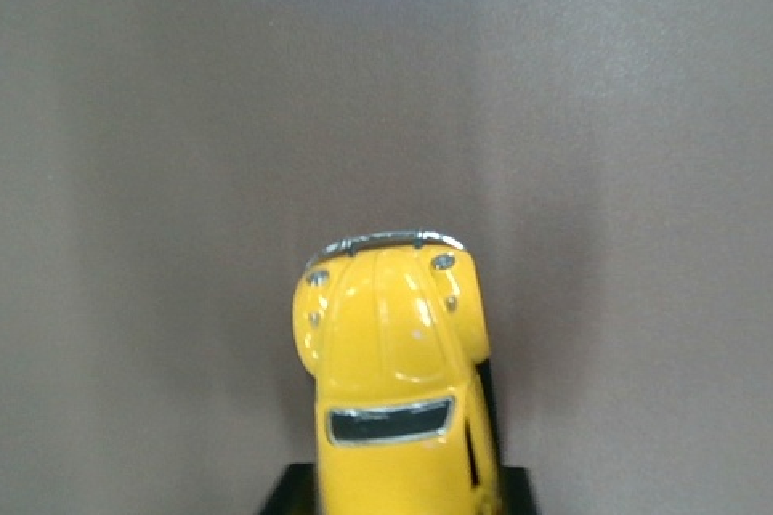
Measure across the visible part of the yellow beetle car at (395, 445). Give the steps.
Physical span ≈ 3.8 cm
Opposite edges: (317, 458), (493, 429)
Apparent span = √((493 - 317)² + (458 - 429)²) = 178 px
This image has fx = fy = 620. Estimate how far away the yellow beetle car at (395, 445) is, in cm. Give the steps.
Depth = focal length × physical span / apparent span = 620 × 3.8 / 178 = 13.2 cm
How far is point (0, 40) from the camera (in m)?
0.163
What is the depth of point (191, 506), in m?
0.175
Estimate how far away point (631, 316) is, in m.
0.163
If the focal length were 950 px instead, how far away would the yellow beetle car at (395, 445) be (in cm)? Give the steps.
Depth = focal length × physical span / apparent span = 950 × 3.8 / 178 = 20.3 cm
